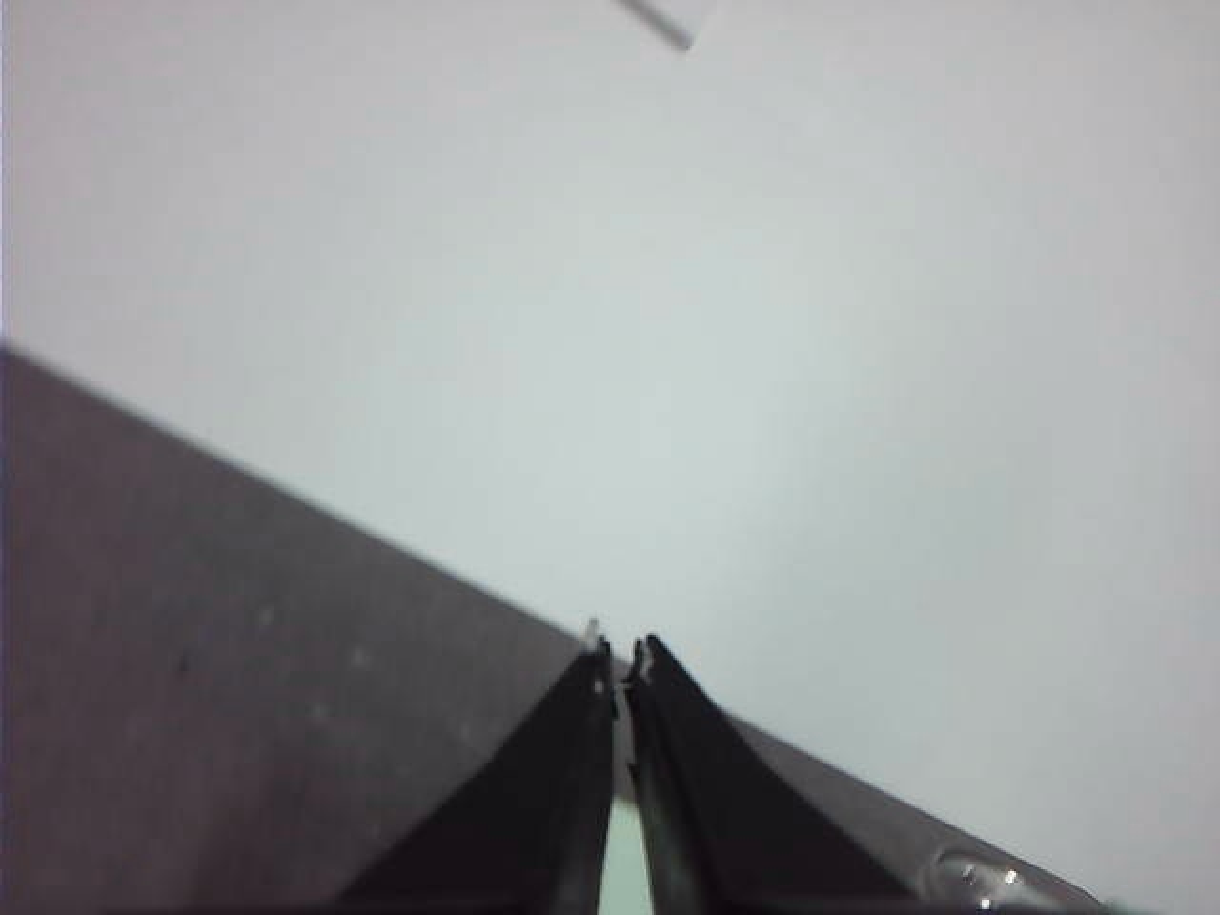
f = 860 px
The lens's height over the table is 300mm.
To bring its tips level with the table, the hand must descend 255mm.
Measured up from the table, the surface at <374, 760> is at 0mm.
